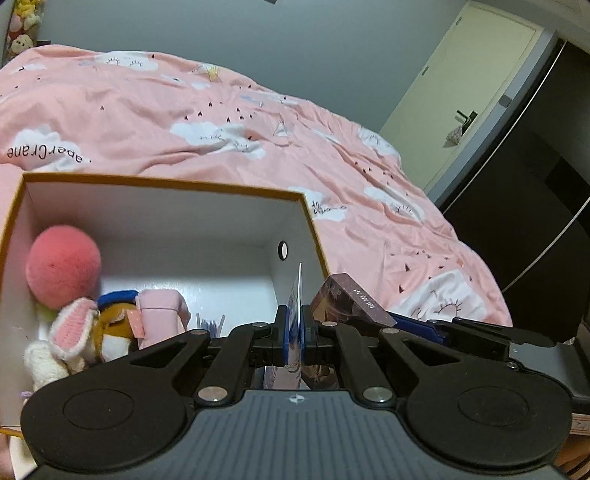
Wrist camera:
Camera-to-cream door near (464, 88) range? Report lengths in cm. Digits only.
169.7
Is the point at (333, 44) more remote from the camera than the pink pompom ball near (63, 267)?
yes
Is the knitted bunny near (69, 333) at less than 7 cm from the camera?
no
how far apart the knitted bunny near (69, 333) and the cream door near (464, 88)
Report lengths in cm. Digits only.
251.0
